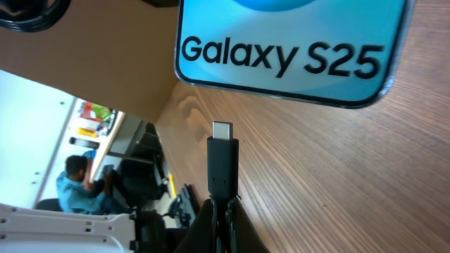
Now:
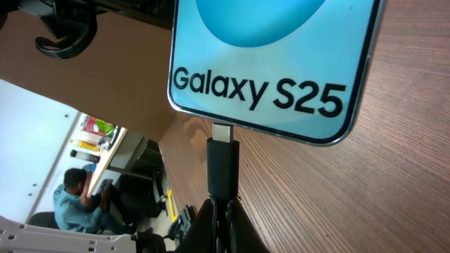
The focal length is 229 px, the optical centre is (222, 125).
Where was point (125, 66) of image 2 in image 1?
[115, 46]
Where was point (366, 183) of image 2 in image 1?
[364, 151]
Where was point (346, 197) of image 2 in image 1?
[344, 166]
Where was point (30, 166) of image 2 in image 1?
[31, 155]
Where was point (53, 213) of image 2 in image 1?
[57, 200]
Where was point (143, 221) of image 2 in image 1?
[147, 204]
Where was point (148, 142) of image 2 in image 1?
[147, 126]
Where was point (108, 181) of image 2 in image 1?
[109, 167]
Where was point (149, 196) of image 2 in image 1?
[151, 179]
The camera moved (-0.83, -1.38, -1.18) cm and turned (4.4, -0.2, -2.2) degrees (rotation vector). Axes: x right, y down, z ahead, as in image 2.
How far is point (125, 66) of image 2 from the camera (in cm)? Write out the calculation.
In image 1: (115, 46)
Lens distortion: small
With the camera's turn undone = (115, 46) rotated by (-4.4, 0.2, 2.2) degrees = (121, 61)
Disparity in y = 61 - 66 = -5 px, too small to triangulate
Estimated depth: about 71.7 cm
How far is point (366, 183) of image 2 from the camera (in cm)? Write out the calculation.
In image 1: (364, 151)
Lens distortion: small
With the camera's turn undone = (364, 151) rotated by (-4.4, 0.2, 2.2) degrees = (365, 175)
Disparity in y = 175 - 183 = -8 px, too small to triangulate
Estimated depth: about 28.7 cm
